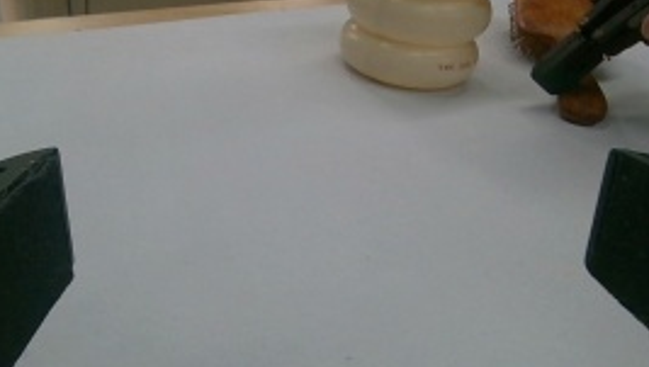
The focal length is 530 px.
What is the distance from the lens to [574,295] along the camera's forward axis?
0.23 meters

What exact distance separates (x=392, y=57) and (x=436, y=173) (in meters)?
0.11

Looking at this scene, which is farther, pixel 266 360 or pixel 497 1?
pixel 497 1

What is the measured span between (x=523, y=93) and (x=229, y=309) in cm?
30.9

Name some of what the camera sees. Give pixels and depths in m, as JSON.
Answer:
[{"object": "cream ribbed cup", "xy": [419, 6], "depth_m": 0.347}]

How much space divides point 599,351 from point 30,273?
0.643 feet

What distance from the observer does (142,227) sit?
218mm

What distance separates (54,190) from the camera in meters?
0.08

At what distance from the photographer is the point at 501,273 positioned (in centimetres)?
23.0

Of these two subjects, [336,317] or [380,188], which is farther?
[380,188]

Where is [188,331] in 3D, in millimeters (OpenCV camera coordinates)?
(-47, 50, 178)

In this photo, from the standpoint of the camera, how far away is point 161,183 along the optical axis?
0.25 metres

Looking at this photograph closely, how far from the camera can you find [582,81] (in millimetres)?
387

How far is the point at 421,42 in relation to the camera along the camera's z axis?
14.18 inches

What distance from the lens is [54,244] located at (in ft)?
0.27

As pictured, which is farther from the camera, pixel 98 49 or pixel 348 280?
pixel 98 49

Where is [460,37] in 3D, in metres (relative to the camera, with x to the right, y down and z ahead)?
(0.091, -0.099, 0.362)

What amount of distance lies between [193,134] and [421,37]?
16.9 cm
